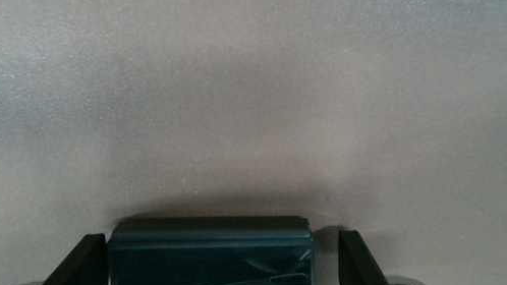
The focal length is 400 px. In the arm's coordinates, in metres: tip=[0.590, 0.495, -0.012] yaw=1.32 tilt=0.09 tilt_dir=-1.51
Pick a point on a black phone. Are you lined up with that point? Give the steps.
Black phone: pixel (211, 278)
Going straight down, the gripper lands at: (223, 239)
Error right in the picture ≈ 0.000 m
Error up in the picture ≈ 0.002 m
Picture right, in the arm's axes = (cos(yaw), sin(yaw)) = (cos(1.32), sin(1.32)) = (0.248, 0.969)
Picture up, in the arm's axes = (-sin(yaw), cos(yaw)) = (-0.969, 0.248)
Move = error right * picture right + error up * picture up = 0.000 * (0.248, 0.969) + 0.002 * (-0.969, 0.248) = (-0.002, 0.000) m
New position = tip + move = (0.590, 0.495) + (-0.002, 0.000) = (0.588, 0.495) m
Length of the move = sqrt((-0.002)^2 + 0.000^2) = 0.002 m
Lined up (within 0.02 m)? 0.002 < 0.02, so yes
